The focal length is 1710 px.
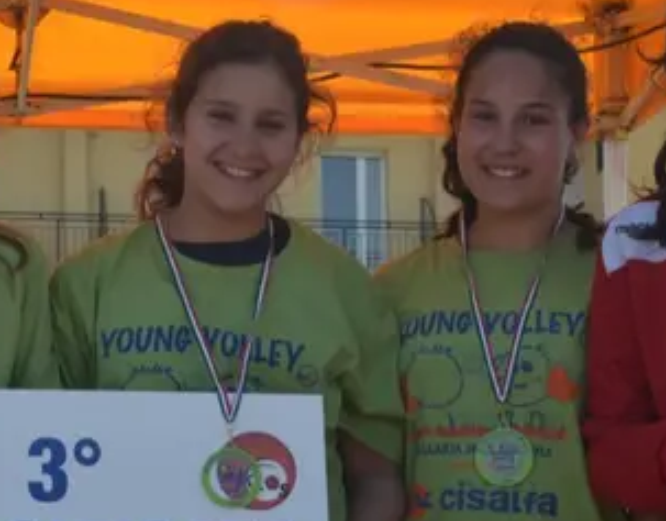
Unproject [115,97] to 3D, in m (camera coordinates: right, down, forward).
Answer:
(-0.82, -0.61, 6.42)

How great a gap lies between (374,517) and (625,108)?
139 inches

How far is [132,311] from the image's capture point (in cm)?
265

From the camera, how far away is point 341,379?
2710 mm

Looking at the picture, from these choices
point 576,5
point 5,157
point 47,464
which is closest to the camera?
point 47,464

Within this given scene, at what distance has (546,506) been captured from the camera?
2683mm

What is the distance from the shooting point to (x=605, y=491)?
2.60 metres

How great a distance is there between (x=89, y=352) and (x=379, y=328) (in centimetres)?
47

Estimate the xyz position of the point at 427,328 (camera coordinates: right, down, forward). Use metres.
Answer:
(0.15, 0.11, 2.80)

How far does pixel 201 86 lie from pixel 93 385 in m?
0.52

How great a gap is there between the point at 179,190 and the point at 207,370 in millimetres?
414

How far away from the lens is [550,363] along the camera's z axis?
274 centimetres

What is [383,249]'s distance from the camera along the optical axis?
21.9m

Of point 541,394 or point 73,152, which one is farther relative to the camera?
point 73,152

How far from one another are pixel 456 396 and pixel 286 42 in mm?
644

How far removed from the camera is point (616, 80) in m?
5.98

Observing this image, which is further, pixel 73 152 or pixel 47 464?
pixel 73 152

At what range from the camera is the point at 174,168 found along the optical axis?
2910 mm

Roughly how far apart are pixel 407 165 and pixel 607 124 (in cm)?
1658

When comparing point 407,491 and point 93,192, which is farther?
point 93,192

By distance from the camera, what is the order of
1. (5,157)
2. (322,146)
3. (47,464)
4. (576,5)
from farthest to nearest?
(5,157), (576,5), (322,146), (47,464)

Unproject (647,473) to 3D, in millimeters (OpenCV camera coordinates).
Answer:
(452, 308, 2485)

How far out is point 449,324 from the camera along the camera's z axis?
279 centimetres
